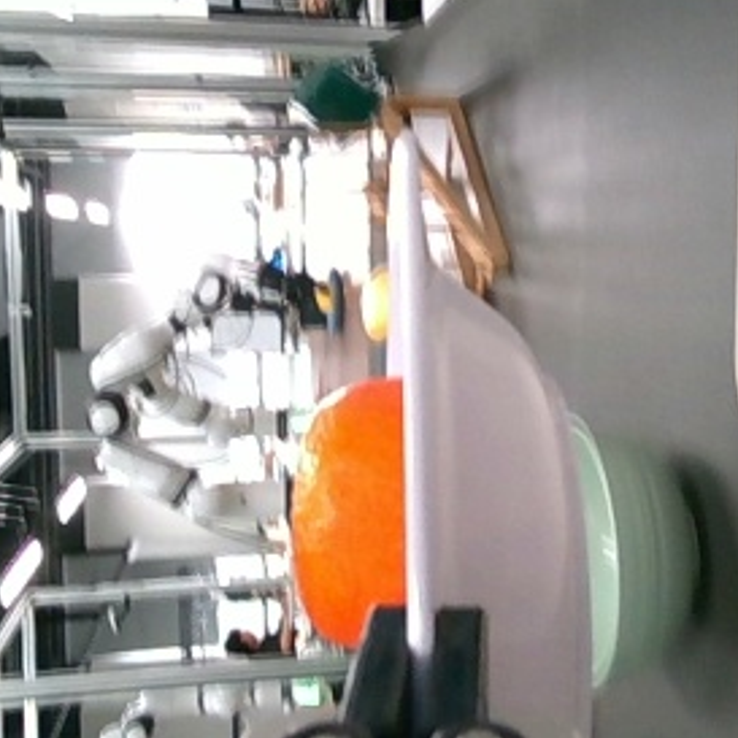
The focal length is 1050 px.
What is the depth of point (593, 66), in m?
0.693
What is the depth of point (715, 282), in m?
0.509
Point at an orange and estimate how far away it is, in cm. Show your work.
Pixel: (350, 547)
Opposite edges: (348, 387), (348, 644)
Span in the image = 644 - 387 = 257 px
Real span ~ 5.6 cm
Depth = focal length * real span / span in the image = 1050 * 5.6 / 257 = 22.9 cm
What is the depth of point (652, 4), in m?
0.591
